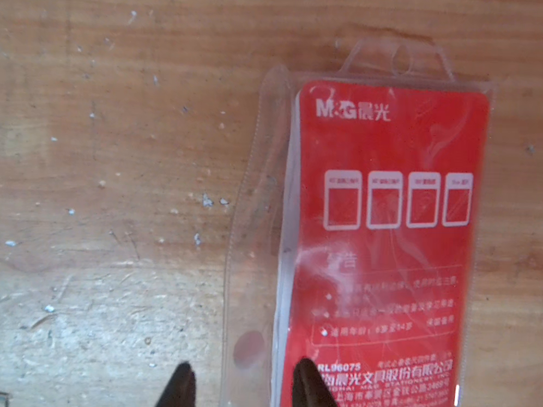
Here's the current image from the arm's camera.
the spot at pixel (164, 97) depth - 0.131 m
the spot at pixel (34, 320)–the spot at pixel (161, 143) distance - 0.081 m
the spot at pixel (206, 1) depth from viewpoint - 0.127 m
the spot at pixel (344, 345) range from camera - 0.141 m
